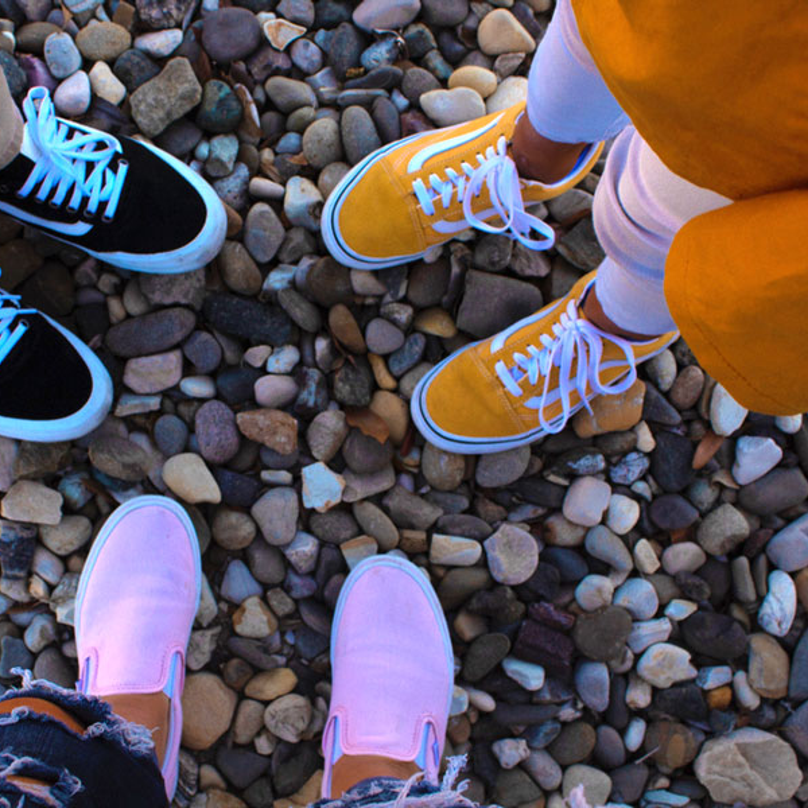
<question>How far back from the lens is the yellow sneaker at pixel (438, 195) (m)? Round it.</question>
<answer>About 0.69 meters.</answer>
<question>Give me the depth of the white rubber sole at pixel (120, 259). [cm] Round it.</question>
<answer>About 71 centimeters.</answer>
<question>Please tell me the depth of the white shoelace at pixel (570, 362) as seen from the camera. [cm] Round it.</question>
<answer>About 67 centimeters.</answer>
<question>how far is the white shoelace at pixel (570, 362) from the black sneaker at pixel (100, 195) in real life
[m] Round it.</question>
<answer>About 0.41 meters.</answer>
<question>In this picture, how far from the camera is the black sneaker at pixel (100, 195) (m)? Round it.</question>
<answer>About 0.69 meters.</answer>
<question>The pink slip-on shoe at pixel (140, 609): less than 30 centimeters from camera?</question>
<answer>No.</answer>
